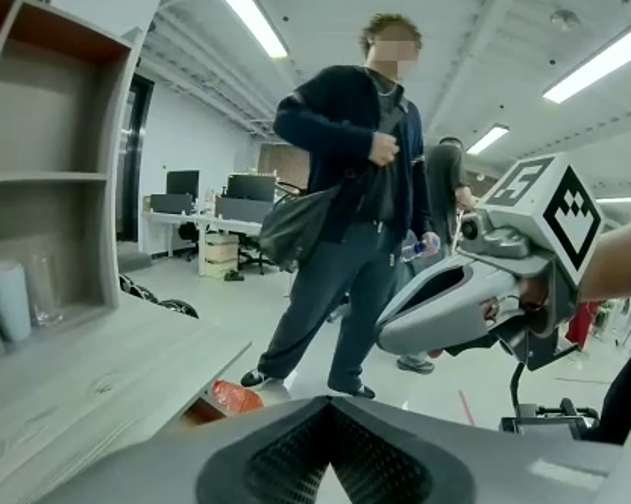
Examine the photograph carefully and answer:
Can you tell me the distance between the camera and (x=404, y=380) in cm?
130.7

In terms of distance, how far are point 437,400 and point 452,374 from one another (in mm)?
375

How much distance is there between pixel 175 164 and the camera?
3.403 m

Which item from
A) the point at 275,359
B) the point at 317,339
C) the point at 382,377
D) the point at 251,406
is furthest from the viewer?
the point at 317,339

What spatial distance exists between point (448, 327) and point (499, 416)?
1613mm

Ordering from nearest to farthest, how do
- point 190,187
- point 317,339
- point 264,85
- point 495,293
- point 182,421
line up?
point 495,293 → point 182,421 → point 317,339 → point 190,187 → point 264,85

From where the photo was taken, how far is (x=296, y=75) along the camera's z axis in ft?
9.610

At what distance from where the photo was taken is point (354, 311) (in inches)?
42.08

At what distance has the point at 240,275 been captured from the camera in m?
2.956

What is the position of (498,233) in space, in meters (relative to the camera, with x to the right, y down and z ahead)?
(0.144, -0.019, 0.151)

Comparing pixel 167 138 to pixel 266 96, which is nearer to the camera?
pixel 167 138

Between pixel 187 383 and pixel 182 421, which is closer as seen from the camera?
pixel 187 383

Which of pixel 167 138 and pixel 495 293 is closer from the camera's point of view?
pixel 495 293

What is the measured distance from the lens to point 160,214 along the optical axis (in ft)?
9.365

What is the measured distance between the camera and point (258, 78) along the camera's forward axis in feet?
10.026

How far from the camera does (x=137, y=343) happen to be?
1.030 ft

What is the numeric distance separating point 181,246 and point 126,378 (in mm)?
4103

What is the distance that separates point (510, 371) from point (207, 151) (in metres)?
5.348

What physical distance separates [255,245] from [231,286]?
85.6 cm

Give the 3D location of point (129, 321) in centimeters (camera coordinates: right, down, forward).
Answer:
(-37.3, 12.5, 37.5)

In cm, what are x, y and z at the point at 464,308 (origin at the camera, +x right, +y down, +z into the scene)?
(10.2, 3.7, 13.4)

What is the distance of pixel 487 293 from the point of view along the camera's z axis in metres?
0.130

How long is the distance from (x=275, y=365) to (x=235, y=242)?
91.15 inches
